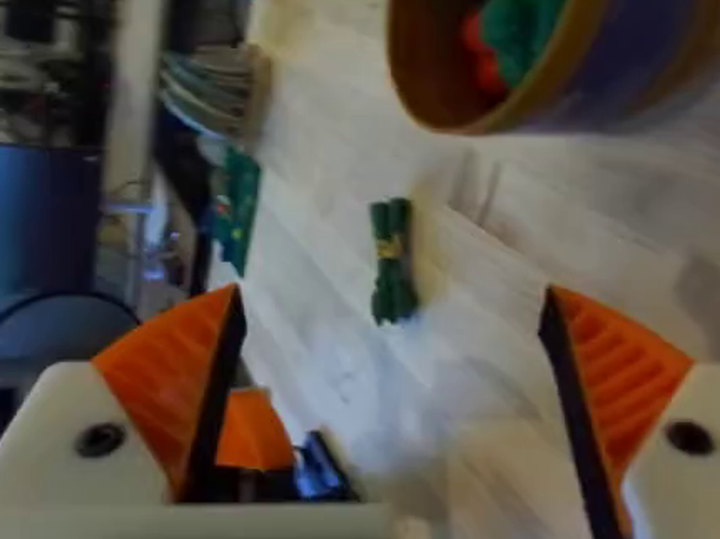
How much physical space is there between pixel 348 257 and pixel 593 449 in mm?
436

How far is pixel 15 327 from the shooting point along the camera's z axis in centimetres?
282.4

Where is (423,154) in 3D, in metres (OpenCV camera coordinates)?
(0.050, -0.090, 0.475)

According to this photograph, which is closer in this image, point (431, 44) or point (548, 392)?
point (431, 44)

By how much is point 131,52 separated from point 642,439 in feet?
7.38

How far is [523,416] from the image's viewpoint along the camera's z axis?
1.245 ft

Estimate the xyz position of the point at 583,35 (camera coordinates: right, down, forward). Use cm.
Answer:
(8.5, -8.9, 22.8)

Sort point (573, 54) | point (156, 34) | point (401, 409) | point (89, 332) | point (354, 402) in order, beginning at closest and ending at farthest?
point (573, 54) < point (401, 409) < point (354, 402) < point (156, 34) < point (89, 332)

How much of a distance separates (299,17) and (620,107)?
503mm

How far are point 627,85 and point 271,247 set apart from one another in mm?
549

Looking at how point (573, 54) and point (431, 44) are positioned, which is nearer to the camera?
point (573, 54)

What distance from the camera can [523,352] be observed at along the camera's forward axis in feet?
1.24

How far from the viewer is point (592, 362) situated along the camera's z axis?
17.3cm

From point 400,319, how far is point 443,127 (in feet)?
0.78

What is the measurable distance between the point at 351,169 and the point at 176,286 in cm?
112.2

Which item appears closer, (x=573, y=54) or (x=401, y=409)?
(x=573, y=54)

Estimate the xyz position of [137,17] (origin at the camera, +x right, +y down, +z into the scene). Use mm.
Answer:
(-704, -802, 1972)

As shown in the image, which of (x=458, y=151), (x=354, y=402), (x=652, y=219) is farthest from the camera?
(x=354, y=402)

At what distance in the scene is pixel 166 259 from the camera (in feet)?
5.52

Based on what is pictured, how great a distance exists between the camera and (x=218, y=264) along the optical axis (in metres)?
0.97

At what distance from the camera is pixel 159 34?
5.772 feet

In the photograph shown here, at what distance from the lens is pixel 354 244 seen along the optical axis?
1.879ft

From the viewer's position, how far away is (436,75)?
32.9 centimetres
